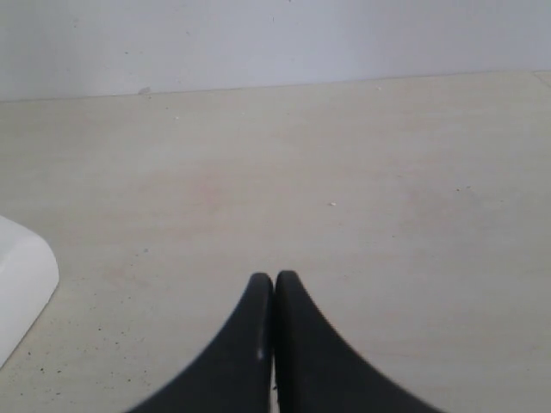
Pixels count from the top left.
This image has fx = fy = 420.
Please tell me the depth of the point at <245, 174> as seen from the camera. Round it.
=> Estimated at 49 cm.
Depth estimate for the point at <512, 61>, please. Round it.
=> 66 cm or so.
Please determine how far apart the point at <36, 161> and the point at <342, 71> are. Round it.
=> It's about 45 cm.
Does the point at <420, 274> appear deeper in the image than the point at <342, 71>? (yes/no)
=> no
What is the distance between the camera and the point at <216, 237>? Round it.
=> 41 cm from the camera.
